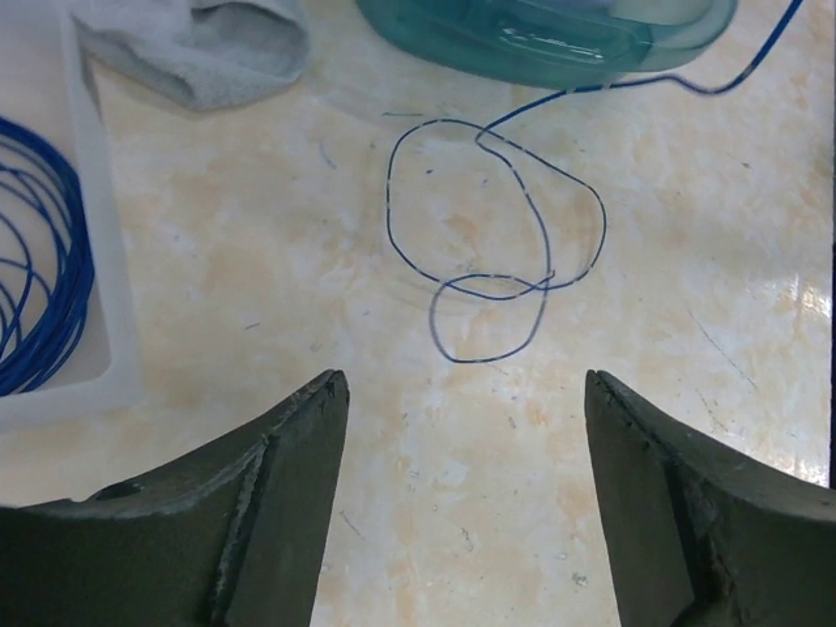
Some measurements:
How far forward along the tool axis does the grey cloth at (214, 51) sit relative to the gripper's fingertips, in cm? 21.4 cm
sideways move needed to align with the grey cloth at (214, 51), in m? 0.132 m left
